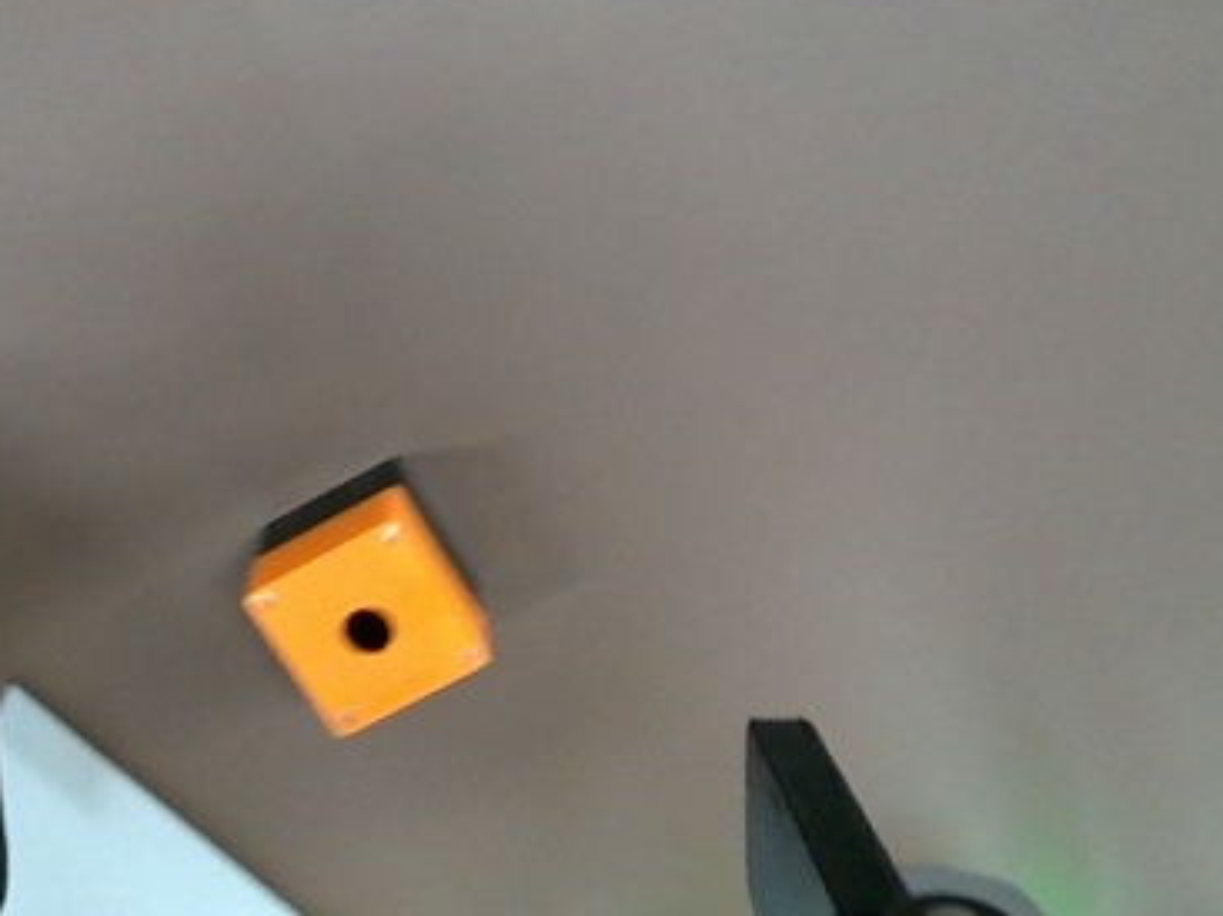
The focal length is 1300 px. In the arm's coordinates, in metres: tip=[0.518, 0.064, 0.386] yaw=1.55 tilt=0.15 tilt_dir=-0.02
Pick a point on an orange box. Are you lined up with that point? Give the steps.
Orange box: at (359, 593)
Where the gripper would land: (421, 175)
Error right in the image ≈ -0.028 m
Error up in the image ≈ -0.160 m
Image right, in the arm's axes = (cos(yaw), sin(yaw)) = (cos(1.55), sin(1.55)) = (0.021, 1.000)
Image up, in the arm's axes = (-sin(yaw), cos(yaw)) = (-1.000, 0.021)
Move = error right · image right + error up · image up = -0.028 · (0.021, 1.000) + (-0.160) · (-1.000, 0.021) = (0.159, -0.031) m
Target = tip + move = (0.518, 0.064) + (0.159, -0.031) = (0.677, 0.033) m
Distance to move = √(0.159² + (-0.031)²) = 0.162 m
Lined up (within 0.02 m)? 0.162 ≥ 0.02, so no
